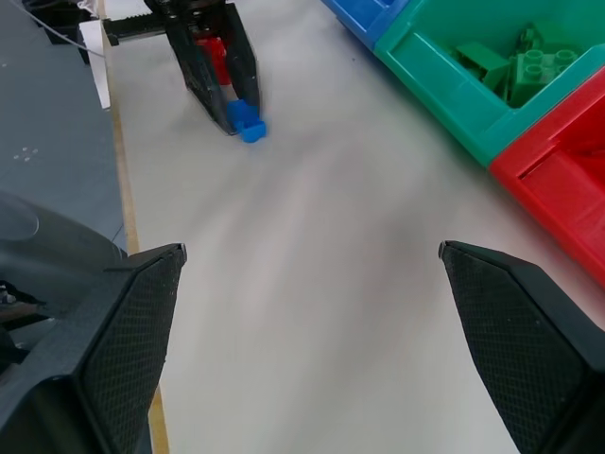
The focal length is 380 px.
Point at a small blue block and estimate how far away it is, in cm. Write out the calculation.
Location: (242, 113)
Edges: (236, 100), (256, 140)
Size in pixels = sqrt((256 - 236)^2 + (140 - 100)^2) = 45 px
Real size ≈ 2.8 cm
Depth = focal length * real size / size in pixels = 380 * 2.8 / 45 = 23.6 cm
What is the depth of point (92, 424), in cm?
5.6
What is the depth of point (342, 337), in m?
0.16
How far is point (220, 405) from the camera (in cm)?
14.9
